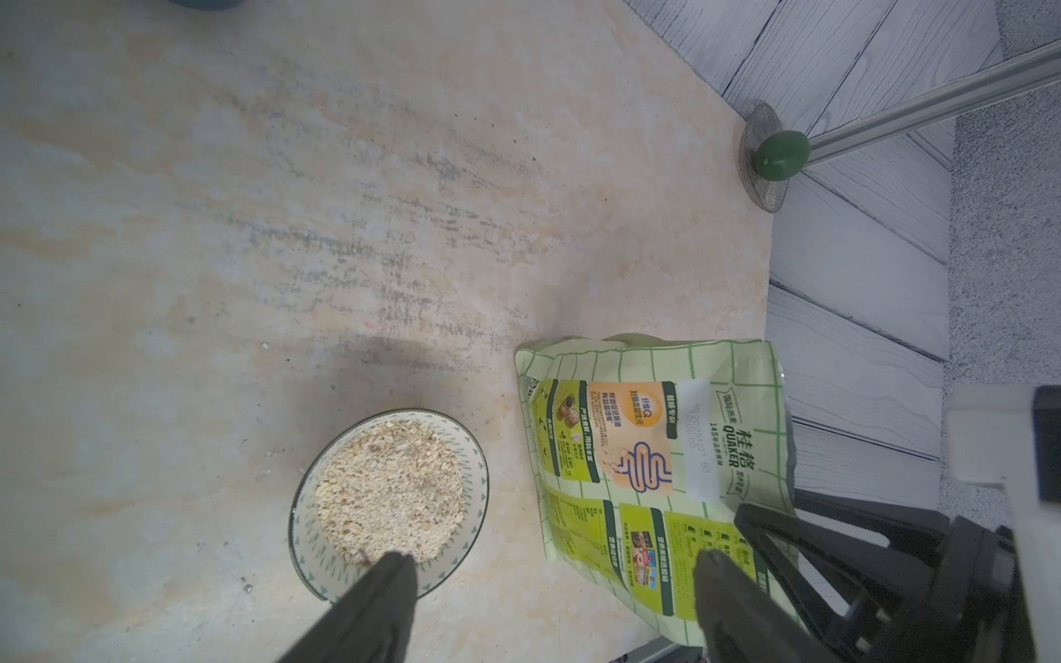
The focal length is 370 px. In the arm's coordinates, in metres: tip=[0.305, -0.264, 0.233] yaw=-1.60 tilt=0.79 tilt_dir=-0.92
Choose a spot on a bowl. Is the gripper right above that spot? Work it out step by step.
Bowl: at (329, 574)
Spot straight below the gripper: (372, 438)
Offset right in the image ~ -0.024 m
Offset up in the image ~ -0.071 m
Image right, in the arm's axes = (cos(yaw), sin(yaw)) = (cos(-1.60), sin(-1.60)) = (-0.029, -1.000)
Image up, in the arm's axes = (-sin(yaw), cos(yaw)) = (1.000, -0.029)
Move = offset right * image right + offset up * image up = -0.024 * (-0.029, -1.000) + (-0.071) * (1.000, -0.029) = (-0.070, 0.026) m
New position = tip + move = (0.305, -0.264) + (-0.070, 0.026) = (0.235, -0.238) m
Length of the move = sqrt((-0.070)**2 + 0.026**2) = 0.075 m
Lined up (within 0.02 m)? 0.075 >= 0.02, so no
